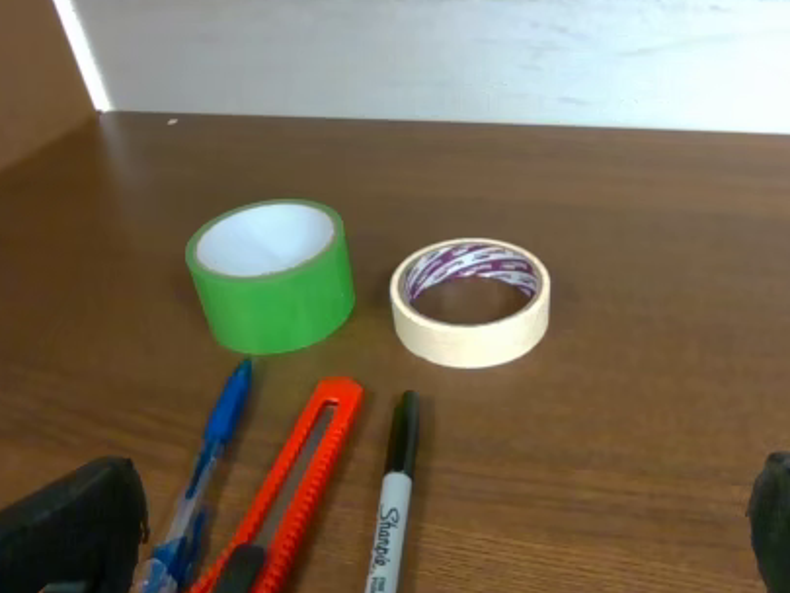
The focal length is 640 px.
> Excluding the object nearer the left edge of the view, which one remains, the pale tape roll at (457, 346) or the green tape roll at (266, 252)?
the pale tape roll
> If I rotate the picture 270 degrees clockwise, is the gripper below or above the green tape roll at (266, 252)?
above
